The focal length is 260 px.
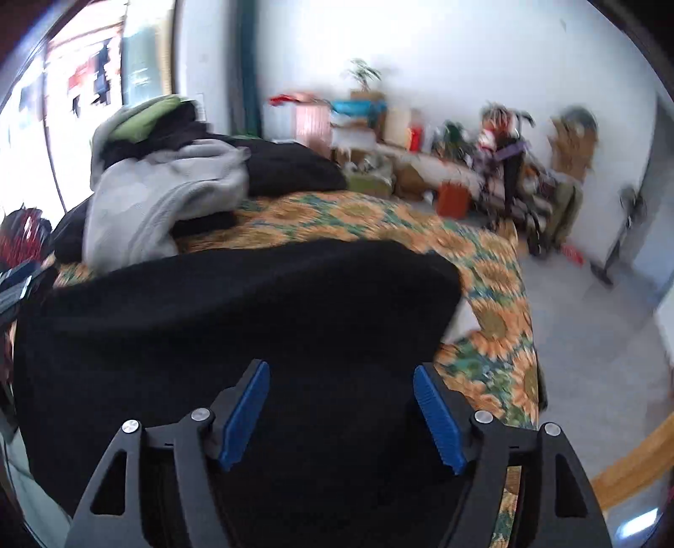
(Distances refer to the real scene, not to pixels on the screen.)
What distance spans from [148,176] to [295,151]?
277 millimetres

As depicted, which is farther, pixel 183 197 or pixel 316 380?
pixel 183 197

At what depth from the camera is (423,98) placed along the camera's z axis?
68.19 inches

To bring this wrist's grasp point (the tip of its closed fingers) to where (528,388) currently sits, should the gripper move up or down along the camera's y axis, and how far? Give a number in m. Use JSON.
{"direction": "down", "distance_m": 0.054}

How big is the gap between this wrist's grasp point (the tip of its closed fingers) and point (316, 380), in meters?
0.046

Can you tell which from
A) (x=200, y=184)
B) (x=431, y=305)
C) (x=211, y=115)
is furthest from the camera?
(x=211, y=115)

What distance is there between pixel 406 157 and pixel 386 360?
82.88 inches

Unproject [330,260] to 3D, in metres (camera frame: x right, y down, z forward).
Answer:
(-0.006, -0.025, 0.187)

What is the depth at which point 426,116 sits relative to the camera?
6.024 feet

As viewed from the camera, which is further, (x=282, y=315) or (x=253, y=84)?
(x=253, y=84)

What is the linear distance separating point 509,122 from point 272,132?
7.509 ft

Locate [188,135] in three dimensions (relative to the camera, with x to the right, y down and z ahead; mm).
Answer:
(-271, -287, 344)

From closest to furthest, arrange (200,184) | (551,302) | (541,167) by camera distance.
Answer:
(200,184) → (551,302) → (541,167)

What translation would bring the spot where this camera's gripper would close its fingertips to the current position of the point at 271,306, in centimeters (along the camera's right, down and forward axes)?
(-4.7, -2.8, 4.4)

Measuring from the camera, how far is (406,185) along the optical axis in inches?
75.65

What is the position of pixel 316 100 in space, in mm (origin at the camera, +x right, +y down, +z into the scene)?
(-227, -1949, 2064)

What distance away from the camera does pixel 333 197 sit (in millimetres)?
420

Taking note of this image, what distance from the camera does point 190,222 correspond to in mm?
294

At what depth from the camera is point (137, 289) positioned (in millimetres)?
173

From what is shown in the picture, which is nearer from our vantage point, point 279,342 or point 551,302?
point 279,342

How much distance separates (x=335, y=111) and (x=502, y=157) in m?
1.342

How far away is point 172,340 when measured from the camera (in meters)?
0.154

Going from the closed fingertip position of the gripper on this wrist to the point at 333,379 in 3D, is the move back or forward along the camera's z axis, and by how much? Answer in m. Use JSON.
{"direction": "forward", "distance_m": 0.040}

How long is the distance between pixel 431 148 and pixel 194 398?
229.3 centimetres

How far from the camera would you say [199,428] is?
61 millimetres

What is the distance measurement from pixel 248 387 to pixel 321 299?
0.101m

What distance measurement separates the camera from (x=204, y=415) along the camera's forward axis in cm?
6.6
